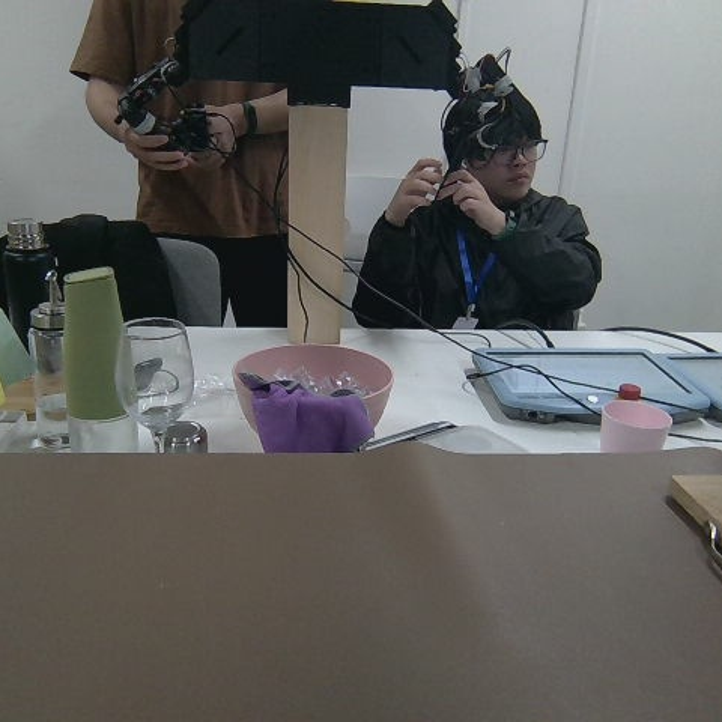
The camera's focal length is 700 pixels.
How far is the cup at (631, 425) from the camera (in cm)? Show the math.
Actual size ≈ 8.0 cm
Edge pixels: (600, 425), (671, 425)
Apparent size = 671 - 600 = 71 px
Distance from the camera = focal length × actual size / apparent size = 700 × 8.0 / 71 = 78.9 cm
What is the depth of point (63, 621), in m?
0.425
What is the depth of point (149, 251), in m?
1.362
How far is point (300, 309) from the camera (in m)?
1.196
